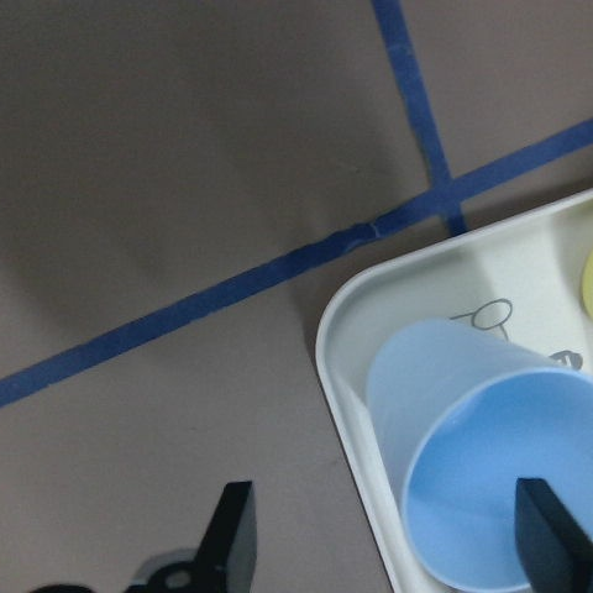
range to the cup @ [475, 413] from gripper tips:
3.0 inches
